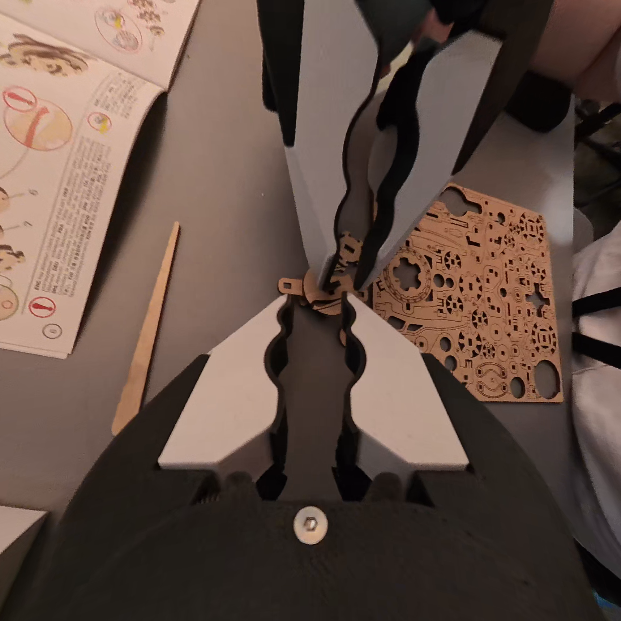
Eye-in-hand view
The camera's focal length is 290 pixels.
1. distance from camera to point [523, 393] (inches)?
Approximately 8.4 in.
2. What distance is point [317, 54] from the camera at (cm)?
Approximately 9.5 cm.
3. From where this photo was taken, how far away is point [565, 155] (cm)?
Approximately 29.5 cm.
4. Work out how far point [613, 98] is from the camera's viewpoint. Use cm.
Approximately 26.1 cm.
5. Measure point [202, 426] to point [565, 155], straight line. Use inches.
Approximately 16.0 in.
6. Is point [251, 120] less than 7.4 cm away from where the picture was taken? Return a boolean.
False
